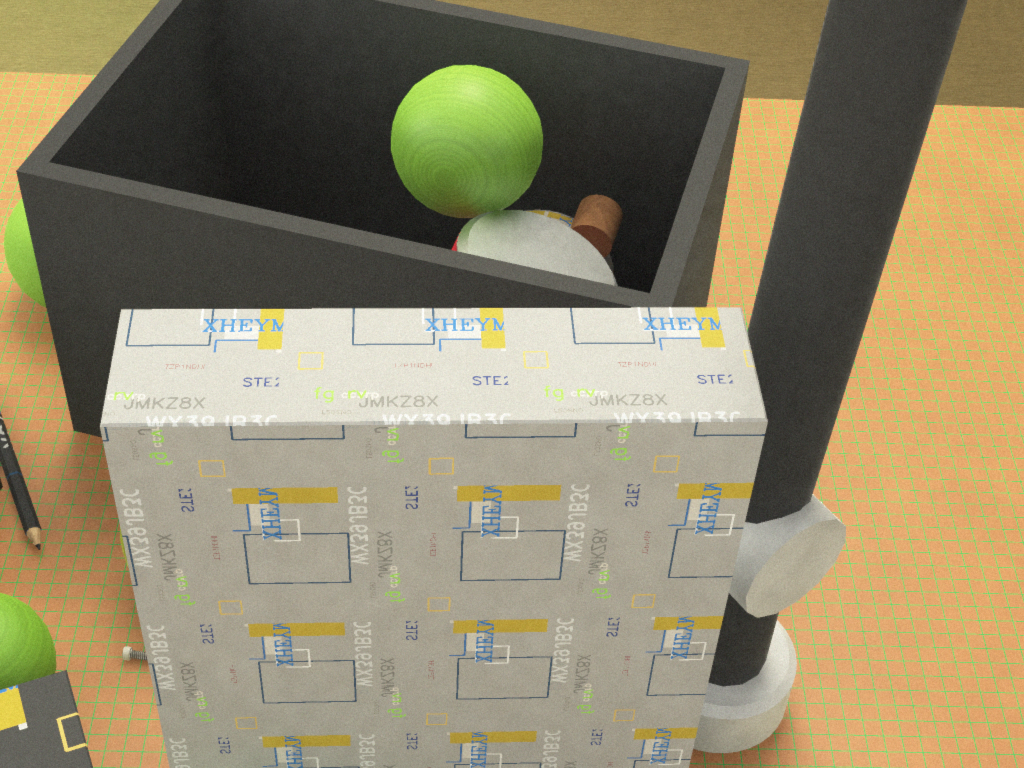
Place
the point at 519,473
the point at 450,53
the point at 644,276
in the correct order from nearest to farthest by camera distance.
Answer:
the point at 519,473
the point at 450,53
the point at 644,276

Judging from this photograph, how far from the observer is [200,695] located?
57.7 centimetres

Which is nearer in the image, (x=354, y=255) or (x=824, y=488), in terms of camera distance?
(x=354, y=255)

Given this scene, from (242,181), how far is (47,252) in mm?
212

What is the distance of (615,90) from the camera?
2.694 feet

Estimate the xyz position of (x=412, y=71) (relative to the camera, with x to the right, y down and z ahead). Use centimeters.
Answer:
(-5.3, -16.8, 84.9)

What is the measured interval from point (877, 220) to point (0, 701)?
390 mm

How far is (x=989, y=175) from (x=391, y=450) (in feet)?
2.148

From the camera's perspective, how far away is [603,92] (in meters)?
0.824

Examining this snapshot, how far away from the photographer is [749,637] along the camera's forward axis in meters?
0.669

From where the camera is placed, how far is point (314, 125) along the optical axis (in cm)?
89.3

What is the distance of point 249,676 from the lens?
1.871ft

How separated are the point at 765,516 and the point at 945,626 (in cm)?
19.9

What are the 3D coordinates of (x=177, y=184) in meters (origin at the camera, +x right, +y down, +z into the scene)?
(-0.183, -0.109, 0.864)

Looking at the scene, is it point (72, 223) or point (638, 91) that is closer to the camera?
point (72, 223)

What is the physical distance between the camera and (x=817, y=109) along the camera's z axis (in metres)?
0.498

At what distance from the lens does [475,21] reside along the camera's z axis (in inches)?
32.13
